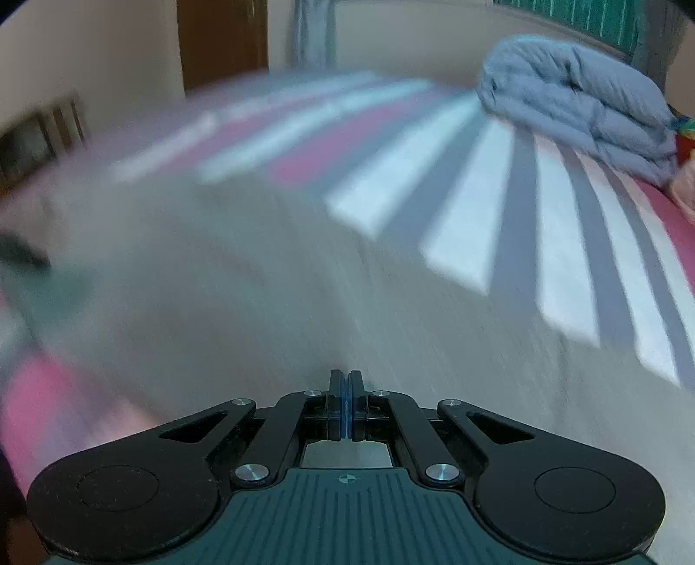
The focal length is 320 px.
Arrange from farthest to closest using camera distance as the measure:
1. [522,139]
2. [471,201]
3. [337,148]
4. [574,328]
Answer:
[522,139]
[337,148]
[471,201]
[574,328]

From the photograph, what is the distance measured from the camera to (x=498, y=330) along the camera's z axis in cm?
17.6

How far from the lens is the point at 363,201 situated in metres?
0.27

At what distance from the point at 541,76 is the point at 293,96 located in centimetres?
57.7

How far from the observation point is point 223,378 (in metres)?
0.15

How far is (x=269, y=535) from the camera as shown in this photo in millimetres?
40

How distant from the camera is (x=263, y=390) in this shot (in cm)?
14.8

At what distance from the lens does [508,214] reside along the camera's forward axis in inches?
10.79

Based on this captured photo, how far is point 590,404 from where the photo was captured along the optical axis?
14.3cm

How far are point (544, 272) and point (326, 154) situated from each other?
0.27 m

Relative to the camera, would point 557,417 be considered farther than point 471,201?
No

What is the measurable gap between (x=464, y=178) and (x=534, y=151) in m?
0.23

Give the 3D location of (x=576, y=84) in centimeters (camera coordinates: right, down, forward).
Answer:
(51.2, -49.6, 46.6)

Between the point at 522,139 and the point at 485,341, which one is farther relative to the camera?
the point at 522,139

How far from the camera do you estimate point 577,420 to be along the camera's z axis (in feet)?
0.45

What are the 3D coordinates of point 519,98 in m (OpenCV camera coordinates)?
(0.387, -0.469, 0.556)

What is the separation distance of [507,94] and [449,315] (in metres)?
0.69

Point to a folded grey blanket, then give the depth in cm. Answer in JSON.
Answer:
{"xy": [578, 96], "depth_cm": 47.9}
